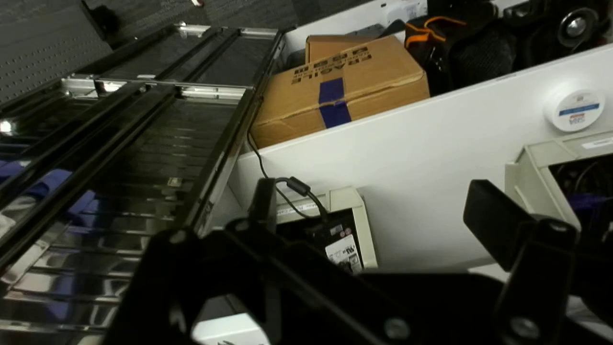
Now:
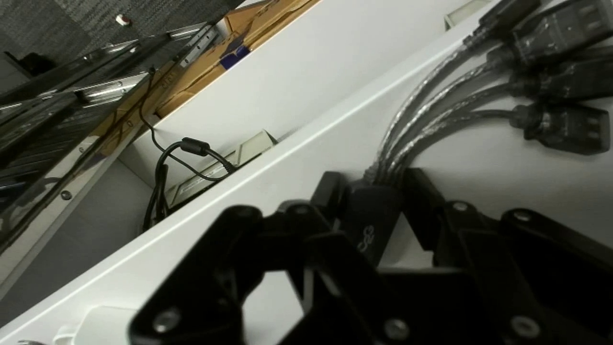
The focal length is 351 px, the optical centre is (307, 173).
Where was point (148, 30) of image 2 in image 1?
[217, 16]
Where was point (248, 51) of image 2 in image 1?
[346, 106]
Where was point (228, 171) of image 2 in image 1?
[320, 213]
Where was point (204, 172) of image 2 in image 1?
[294, 204]
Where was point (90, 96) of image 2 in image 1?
[186, 92]
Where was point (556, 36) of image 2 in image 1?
out of view
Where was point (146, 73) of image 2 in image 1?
[244, 89]
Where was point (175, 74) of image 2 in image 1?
[260, 89]
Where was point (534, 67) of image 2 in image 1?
out of view
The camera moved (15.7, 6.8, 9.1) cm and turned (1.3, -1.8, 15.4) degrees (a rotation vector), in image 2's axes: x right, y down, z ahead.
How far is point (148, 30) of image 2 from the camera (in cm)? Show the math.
Match in image 1: (217, 16)
Lens distortion: small
With the camera's turn undone = (217, 16) rotated by (-1.3, 1.8, -15.4) degrees = (193, 54)
Disparity in x = 193 − 148 = 45 px
Pixels from centre = 193 − 307 = -114 px
Depth = (focal length × move right − pixels from centre × move ahead) ÷ disparity = (351 × 15.7 − (-114) × 9.1) ÷ 45 = (5510.7 − (-1037.4)) ÷ 45 = 6548.1 ÷ 45 = 145.5 cm
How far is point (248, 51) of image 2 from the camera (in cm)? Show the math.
Match in image 1: (346, 106)
Lens distortion: small
With the camera's turn undone = (346, 106) rotated by (-1.3, 1.8, -15.4) degrees = (339, 105)
Disparity in x = 339 − 248 = 91 px
Pixels from centre = 339 − 307 = 32 px
Depth = (focal length × move right − pixels from centre × move ahead) ÷ disparity = (351 × 15.7 − 32 × 9.1) ÷ 91 = (5510.7 − 291.2) ÷ 91 = 5219.5 ÷ 91 = 57.4 cm
